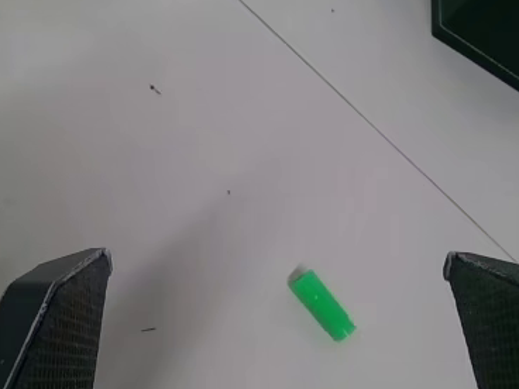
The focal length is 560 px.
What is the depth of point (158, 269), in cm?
20.2
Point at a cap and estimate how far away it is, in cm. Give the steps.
Location: (320, 303)
Endpoints: (293, 271), (349, 335)
Size in pixels = √((349 − 293)² + (335 − 271)²) = 85 px
Physical size ≈ 3.4 cm
Distance from the camera = focal length × physical size ÷ size in pixels = 560 × 3.4 ÷ 85 = 22.4 cm
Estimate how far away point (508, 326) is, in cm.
8.0
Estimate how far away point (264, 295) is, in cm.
21.8
